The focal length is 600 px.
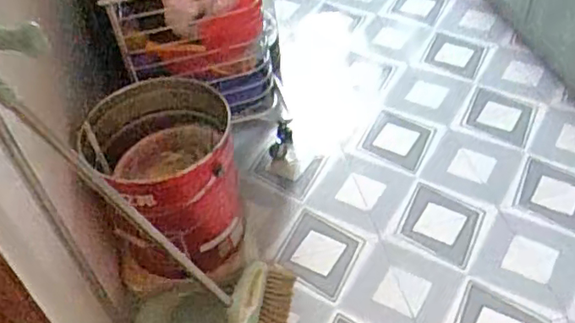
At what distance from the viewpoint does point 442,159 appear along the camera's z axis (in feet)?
4.889

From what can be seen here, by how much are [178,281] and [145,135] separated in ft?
0.986

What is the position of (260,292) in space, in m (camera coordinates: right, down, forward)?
(-0.055, 0.265, 1.209)

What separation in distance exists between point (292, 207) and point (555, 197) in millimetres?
606

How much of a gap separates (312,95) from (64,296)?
3.583 ft

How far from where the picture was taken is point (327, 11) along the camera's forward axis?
185.6 centimetres

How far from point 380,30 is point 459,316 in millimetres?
950

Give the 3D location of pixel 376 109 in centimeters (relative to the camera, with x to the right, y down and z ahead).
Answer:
(23.9, -14.0, 160.8)

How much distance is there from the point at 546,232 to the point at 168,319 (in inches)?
32.84

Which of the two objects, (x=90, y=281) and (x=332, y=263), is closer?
(x=90, y=281)

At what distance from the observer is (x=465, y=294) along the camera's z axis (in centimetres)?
124.4

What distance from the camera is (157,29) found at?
1150 mm

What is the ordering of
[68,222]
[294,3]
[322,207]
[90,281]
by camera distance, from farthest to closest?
[294,3]
[322,207]
[90,281]
[68,222]

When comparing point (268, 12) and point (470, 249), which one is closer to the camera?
point (470, 249)

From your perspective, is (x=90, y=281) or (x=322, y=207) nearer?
(x=90, y=281)

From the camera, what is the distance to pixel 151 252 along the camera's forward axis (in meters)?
1.185

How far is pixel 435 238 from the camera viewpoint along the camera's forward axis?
1336 mm

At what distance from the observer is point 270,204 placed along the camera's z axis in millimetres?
1414

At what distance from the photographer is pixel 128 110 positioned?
1192 millimetres

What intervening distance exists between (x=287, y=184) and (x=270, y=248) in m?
0.195

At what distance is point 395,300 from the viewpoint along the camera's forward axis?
124.4 cm

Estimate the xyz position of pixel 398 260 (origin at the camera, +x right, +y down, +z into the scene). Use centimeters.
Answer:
(24.2, 21.6, 130.5)

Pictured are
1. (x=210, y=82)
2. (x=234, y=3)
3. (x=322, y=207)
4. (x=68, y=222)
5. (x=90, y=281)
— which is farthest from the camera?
(x=322, y=207)
